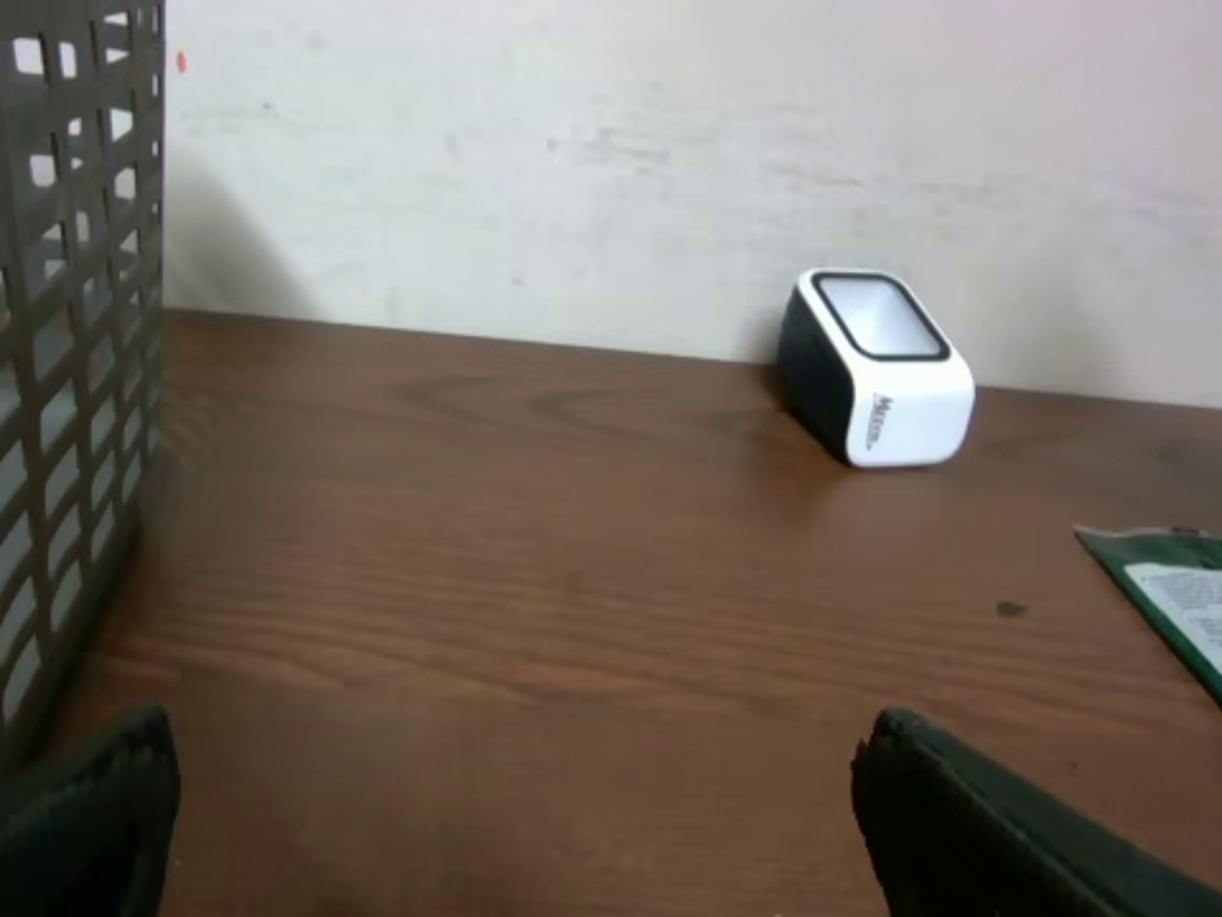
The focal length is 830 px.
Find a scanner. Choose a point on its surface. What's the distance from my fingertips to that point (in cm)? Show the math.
Where the fingertips would meet: at (503, 752), depth ≈ 9.5 cm
Scanner: at (882, 370), depth ≈ 48.0 cm
Ahead = object depth − fingertip depth = 48.0 − 9.5 = 38.5 cm
Right of the fingertips ≈ 21.6 cm
Down from the fingertips ≈ -8.6 cm
Distance = √(ahead² + right² + down²) = √(38.5² + 21.6² + (-8.6)²) = 45.0 cm
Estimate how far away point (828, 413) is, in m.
0.51
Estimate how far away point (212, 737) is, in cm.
29.1
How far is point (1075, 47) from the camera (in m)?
0.52
